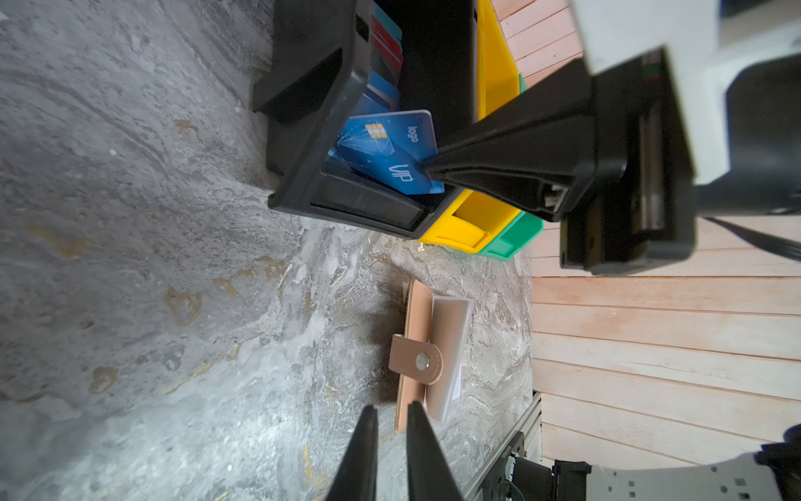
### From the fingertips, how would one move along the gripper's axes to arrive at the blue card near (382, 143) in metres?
left by 0.005, then up by 0.073, then forward by 0.077

